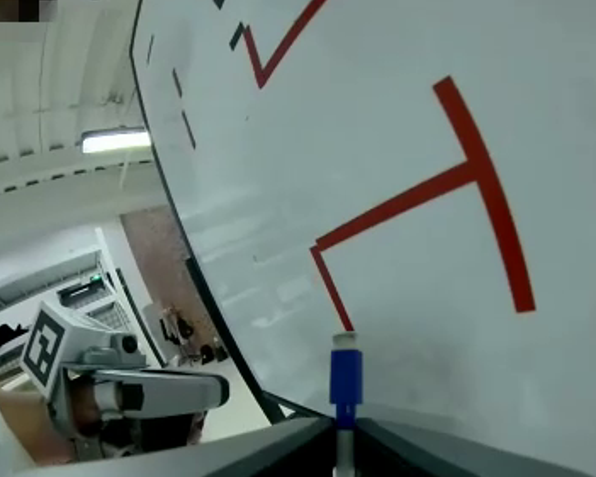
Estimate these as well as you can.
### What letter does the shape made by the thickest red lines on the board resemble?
The thickest red lines form a shape like a tilted letter T.

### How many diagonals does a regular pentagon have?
A regular pentagon has five diagonals.

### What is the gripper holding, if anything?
The gripper is holding a marker with a blue section.

### The whiteboard marker at (x=342, y=455) is how far from the camera? A rough figure will do.
9 cm

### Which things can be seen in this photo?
A white board with red and dark marks, a marker, gripper fingers, a ceiling light and a device with a black-and-white square tag are in view.

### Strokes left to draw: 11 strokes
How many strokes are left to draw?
There are 11 strokes left to draw.

